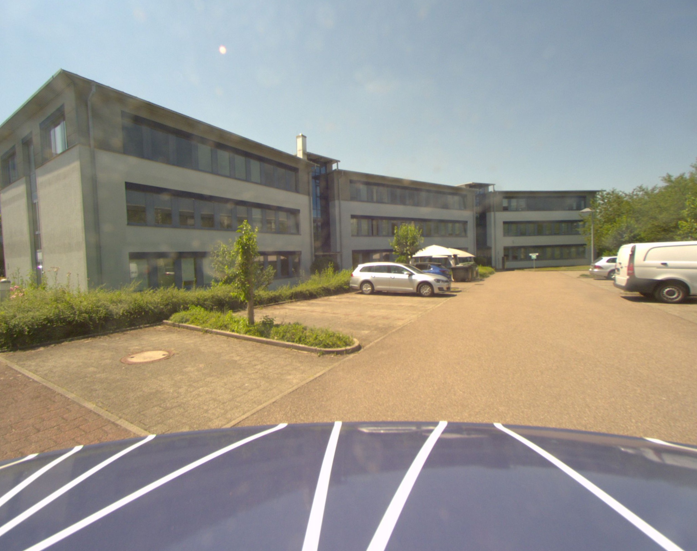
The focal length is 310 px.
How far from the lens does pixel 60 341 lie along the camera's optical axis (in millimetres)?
5996

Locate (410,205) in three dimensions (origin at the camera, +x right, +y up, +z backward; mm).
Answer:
(6345, 7305, -32349)

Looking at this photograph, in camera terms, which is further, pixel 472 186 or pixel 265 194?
pixel 472 186

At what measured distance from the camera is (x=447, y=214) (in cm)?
3549

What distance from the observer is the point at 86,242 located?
12426 mm

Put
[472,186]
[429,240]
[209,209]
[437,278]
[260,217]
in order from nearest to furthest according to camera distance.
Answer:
[437,278] < [209,209] < [260,217] < [429,240] < [472,186]

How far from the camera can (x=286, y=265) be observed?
23.5 meters

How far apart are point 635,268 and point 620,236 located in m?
13.4

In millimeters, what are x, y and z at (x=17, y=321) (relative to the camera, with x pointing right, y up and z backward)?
(-6177, -850, -5612)

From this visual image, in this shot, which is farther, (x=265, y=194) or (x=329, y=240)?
(x=329, y=240)

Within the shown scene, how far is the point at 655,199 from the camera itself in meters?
26.5

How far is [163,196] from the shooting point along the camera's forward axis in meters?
15.1

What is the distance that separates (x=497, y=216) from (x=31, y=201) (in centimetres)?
4323

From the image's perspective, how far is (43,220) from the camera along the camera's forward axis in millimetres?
14788

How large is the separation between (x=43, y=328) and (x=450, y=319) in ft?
30.1

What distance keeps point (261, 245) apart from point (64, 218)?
993cm

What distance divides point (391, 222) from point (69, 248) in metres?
24.7

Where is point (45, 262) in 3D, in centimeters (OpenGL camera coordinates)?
(-1523, 64, -1506)

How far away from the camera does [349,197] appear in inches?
1095

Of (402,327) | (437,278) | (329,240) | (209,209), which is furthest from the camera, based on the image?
(329,240)

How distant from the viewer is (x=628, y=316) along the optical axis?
857 centimetres

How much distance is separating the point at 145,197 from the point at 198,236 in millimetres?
3141

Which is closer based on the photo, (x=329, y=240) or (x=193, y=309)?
(x=193, y=309)
